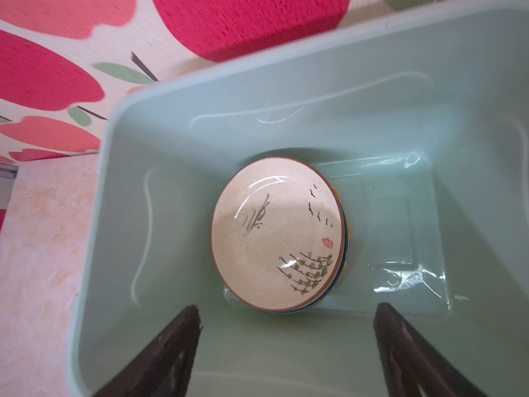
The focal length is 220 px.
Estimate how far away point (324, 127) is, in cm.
25.6
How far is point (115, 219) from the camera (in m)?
0.21
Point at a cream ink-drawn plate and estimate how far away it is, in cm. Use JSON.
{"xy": [276, 233], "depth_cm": 29.8}
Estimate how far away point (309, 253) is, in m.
0.28
